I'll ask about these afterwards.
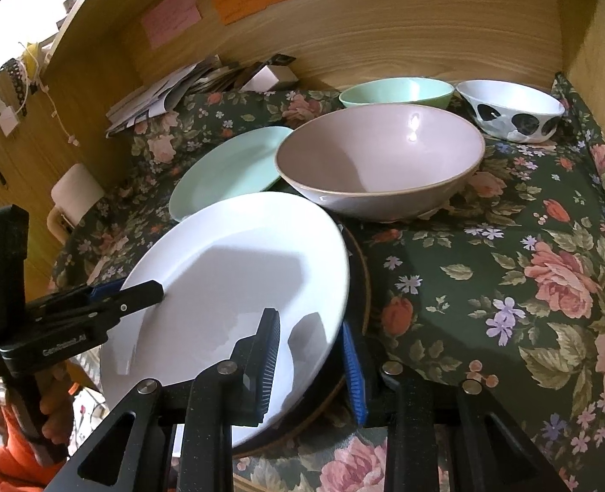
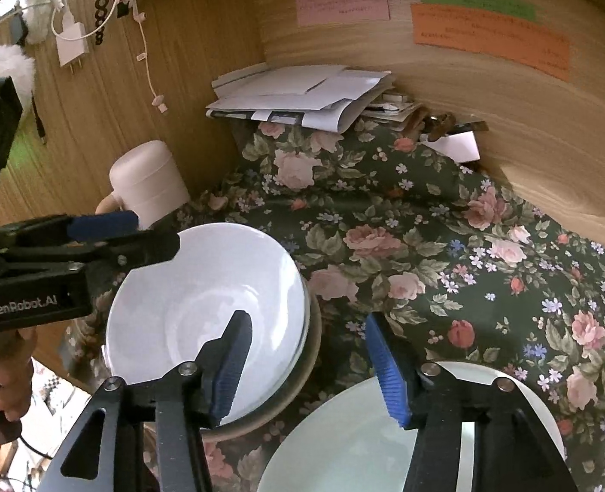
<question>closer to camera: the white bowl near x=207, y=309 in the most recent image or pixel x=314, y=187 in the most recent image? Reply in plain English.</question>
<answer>Comparing how far the white bowl near x=207, y=309 in the most recent image and pixel x=314, y=187 in the most recent image are from the camera, the nearer is the white bowl near x=207, y=309 in the most recent image.</answer>
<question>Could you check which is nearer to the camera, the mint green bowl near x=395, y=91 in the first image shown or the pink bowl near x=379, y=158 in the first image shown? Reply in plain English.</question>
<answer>Comparing how far the mint green bowl near x=395, y=91 in the first image shown and the pink bowl near x=379, y=158 in the first image shown are from the camera, the nearer is the pink bowl.</answer>
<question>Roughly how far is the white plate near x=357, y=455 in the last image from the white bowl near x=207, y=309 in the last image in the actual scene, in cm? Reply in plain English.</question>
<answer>The white plate near x=357, y=455 in the last image and the white bowl near x=207, y=309 in the last image sit about 15.6 cm from each other.</answer>
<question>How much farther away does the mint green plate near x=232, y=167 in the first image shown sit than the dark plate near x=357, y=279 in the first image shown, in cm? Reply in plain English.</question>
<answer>The mint green plate near x=232, y=167 in the first image shown is more remote from the camera than the dark plate near x=357, y=279 in the first image shown by 20.2 cm.</answer>
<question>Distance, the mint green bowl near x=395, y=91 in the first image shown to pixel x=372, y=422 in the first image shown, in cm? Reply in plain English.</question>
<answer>Measured point to point, the mint green bowl near x=395, y=91 in the first image shown and pixel x=372, y=422 in the first image shown are 39.1 cm apart.</answer>
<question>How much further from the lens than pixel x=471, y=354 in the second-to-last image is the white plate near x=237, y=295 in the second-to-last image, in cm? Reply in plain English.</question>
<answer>Depth-wise, the white plate near x=237, y=295 in the second-to-last image exceeds pixel x=471, y=354 in the second-to-last image by 5.5 cm.</answer>
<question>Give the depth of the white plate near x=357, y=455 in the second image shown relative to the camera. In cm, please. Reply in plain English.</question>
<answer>The camera is separated from the white plate near x=357, y=455 in the second image shown by 13.0 cm.</answer>
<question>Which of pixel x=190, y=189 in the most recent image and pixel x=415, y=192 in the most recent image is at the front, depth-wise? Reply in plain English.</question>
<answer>Looking at pixel x=190, y=189 in the most recent image and pixel x=415, y=192 in the most recent image, what sits nearer the lens is pixel x=415, y=192 in the most recent image.</answer>
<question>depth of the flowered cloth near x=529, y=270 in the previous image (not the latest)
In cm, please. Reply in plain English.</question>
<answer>In camera coordinates, the flowered cloth near x=529, y=270 in the previous image (not the latest) has a depth of 12.0 cm.</answer>
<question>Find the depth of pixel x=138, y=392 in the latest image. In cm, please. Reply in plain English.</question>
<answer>Seen from the camera, pixel x=138, y=392 in the latest image lies at a depth of 6.4 cm.</answer>
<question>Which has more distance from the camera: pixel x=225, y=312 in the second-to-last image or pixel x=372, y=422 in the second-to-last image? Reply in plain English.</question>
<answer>Out of pixel x=372, y=422 in the second-to-last image and pixel x=225, y=312 in the second-to-last image, the one further from the camera is pixel x=225, y=312 in the second-to-last image.</answer>
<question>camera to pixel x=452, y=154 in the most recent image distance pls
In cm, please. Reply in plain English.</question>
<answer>The estimated depth of pixel x=452, y=154 in the most recent image from the camera is 25.1 cm.</answer>
